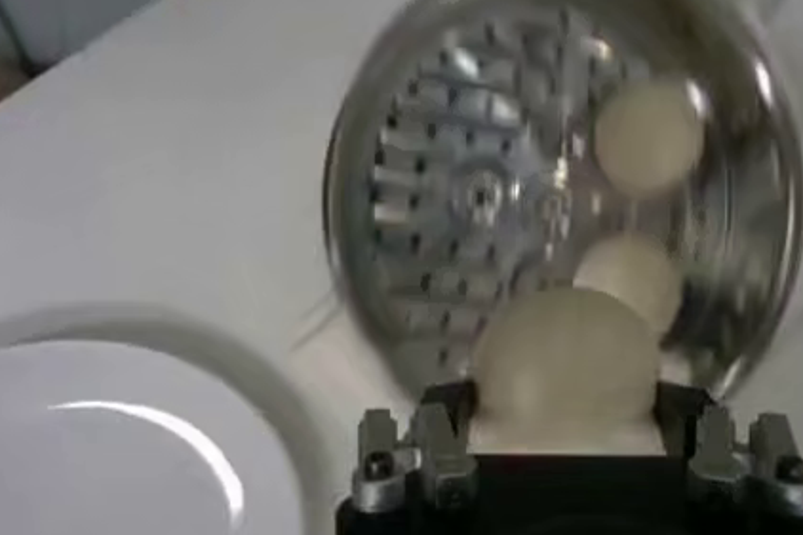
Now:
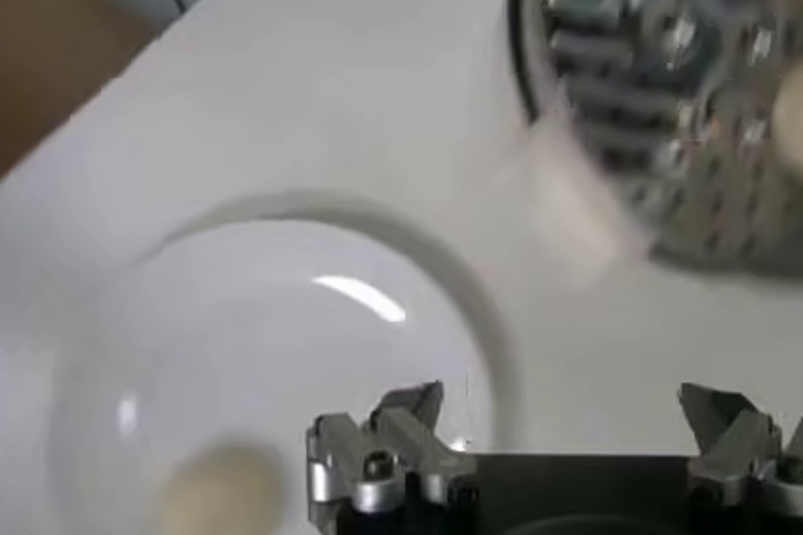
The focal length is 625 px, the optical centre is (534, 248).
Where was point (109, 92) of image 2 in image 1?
out of view
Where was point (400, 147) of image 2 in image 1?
[224, 262]
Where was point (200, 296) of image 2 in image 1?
out of view
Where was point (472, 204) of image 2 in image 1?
[298, 322]
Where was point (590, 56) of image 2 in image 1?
[404, 226]
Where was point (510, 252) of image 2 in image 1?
[335, 369]
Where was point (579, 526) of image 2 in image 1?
on the gripper
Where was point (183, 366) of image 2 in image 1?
out of view
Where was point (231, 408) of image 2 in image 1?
out of view
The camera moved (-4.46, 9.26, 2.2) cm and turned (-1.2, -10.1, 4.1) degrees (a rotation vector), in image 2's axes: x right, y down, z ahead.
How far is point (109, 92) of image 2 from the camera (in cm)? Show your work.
In image 1: out of view, so can't triangulate
Depth by eye ≈ 44.7 cm
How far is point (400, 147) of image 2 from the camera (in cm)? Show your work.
In image 1: (224, 262)
Lens distortion: small
Without the rotation = (224, 262) rotated by (1.2, 10.1, -4.1) degrees = (353, 265)
Parallax in y = 265 - 147 = 118 px
Pixels from centre = 265 - 248 = 17 px
Depth = (focal length * move down - pixels from centre * move ahead) / parallax = (625 * 9.26 - 17 * 2.2) / 118 = (5787.5 - 37.4) / 118 = 5750.1 / 118 = 48.7 cm
